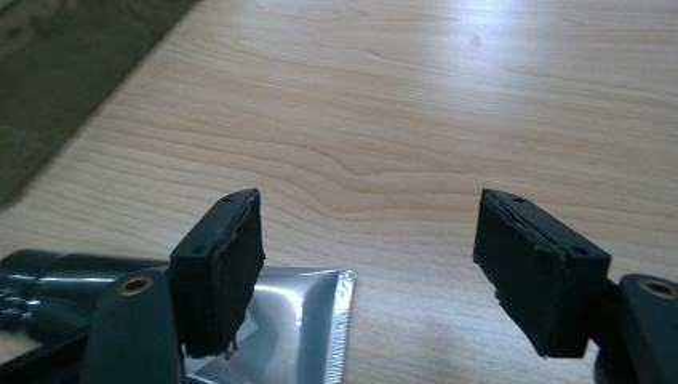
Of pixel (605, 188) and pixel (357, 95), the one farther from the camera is pixel (357, 95).
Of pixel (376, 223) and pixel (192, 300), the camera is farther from pixel (376, 223).
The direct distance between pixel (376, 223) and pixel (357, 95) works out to 9.6 cm.
